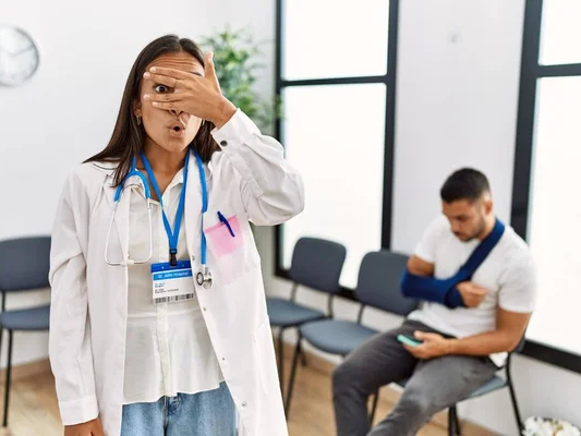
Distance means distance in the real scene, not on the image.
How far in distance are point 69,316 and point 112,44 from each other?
2911mm

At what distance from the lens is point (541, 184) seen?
2.76 meters

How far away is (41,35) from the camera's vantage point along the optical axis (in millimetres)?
3564

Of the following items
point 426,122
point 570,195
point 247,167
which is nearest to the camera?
point 247,167

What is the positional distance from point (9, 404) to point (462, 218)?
2.66 meters

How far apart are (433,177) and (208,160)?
1932 millimetres

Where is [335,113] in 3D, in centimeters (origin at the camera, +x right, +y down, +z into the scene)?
(29, -67, 383)

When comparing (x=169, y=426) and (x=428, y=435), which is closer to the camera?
(x=169, y=426)

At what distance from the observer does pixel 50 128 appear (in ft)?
12.0

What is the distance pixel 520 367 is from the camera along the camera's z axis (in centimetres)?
281

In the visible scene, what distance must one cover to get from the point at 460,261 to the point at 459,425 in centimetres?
101

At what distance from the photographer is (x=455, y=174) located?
2.51 m

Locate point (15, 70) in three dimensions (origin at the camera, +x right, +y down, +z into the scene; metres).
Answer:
(-1.62, -0.87, 3.50)

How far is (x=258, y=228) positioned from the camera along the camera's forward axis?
4.39 meters

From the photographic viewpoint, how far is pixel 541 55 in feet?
8.76

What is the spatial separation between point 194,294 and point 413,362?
1564 mm

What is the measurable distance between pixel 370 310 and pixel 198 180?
236cm

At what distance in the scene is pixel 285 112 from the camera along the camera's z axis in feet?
13.9

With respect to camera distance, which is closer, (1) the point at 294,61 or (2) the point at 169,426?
(2) the point at 169,426

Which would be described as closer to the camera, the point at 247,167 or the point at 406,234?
the point at 247,167

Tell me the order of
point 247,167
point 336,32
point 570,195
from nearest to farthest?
point 247,167
point 570,195
point 336,32

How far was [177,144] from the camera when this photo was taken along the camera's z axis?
1.36 meters

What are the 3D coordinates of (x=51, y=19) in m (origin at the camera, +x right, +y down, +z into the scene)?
(-1.44, -1.20, 3.58)
